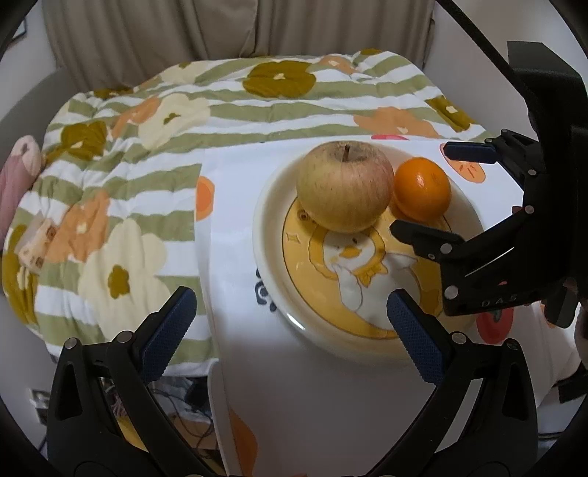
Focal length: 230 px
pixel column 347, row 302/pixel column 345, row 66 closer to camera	Pixel column 347, row 302
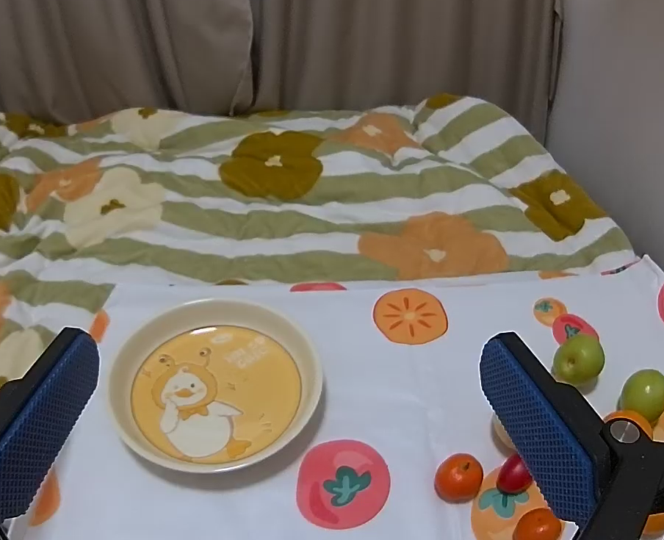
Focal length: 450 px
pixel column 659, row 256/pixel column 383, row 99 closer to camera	Pixel column 659, row 256
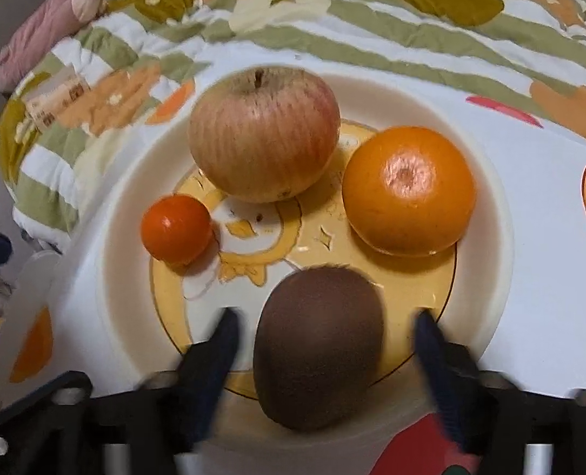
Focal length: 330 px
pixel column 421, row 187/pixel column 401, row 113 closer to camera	Pixel column 421, row 187
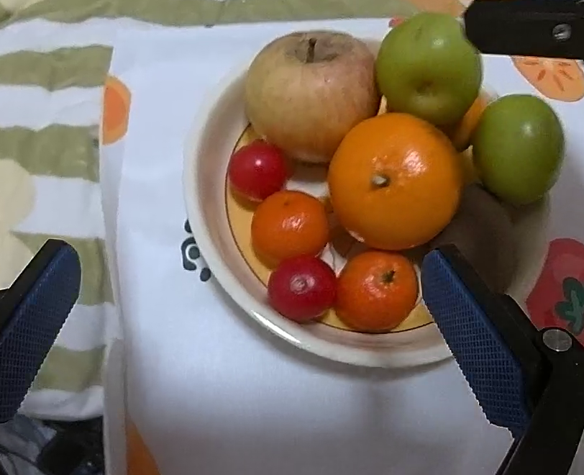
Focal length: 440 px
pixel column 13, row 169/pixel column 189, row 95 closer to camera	Pixel column 189, row 95
